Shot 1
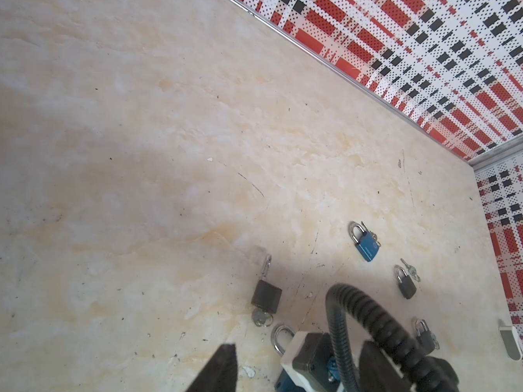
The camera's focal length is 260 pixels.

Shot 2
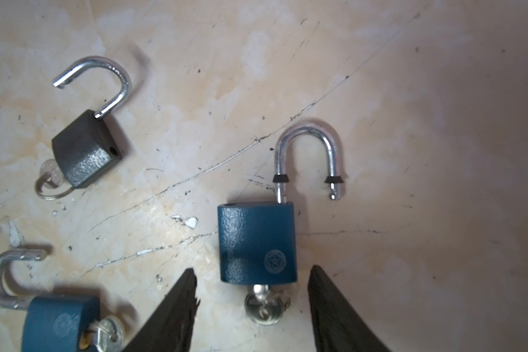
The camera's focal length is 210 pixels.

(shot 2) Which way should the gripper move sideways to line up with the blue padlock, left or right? Left
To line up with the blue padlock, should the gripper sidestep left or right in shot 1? Right
